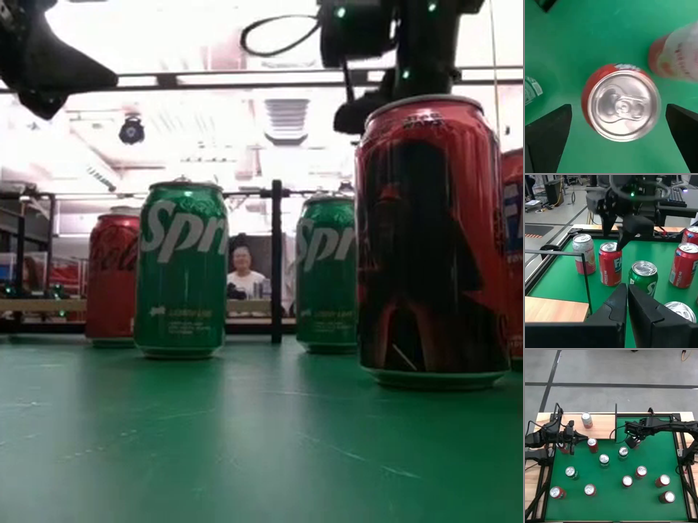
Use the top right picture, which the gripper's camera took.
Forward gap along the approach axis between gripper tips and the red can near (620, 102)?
roughly 0.7 cm
